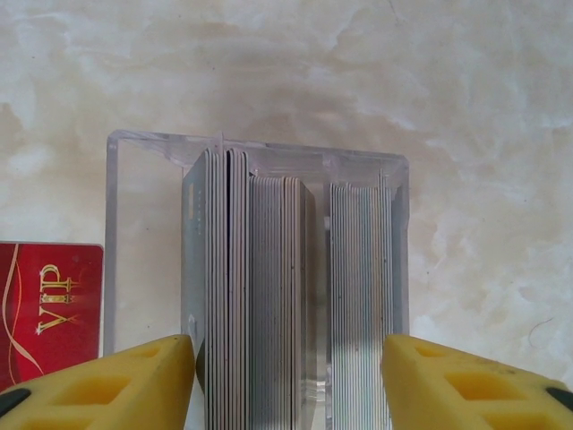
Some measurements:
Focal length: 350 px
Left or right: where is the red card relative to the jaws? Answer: left
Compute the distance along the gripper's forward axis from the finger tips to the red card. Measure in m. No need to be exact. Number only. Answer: 0.06
